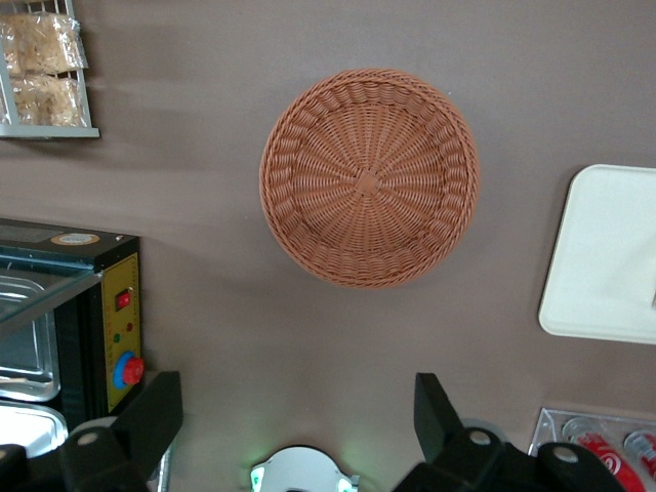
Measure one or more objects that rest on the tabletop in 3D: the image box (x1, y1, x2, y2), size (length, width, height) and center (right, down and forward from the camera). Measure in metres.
round wicker basket: [260, 69, 479, 288]; [0.283, 0.280, 0.061]; [0.054, -0.088, 0.560] m

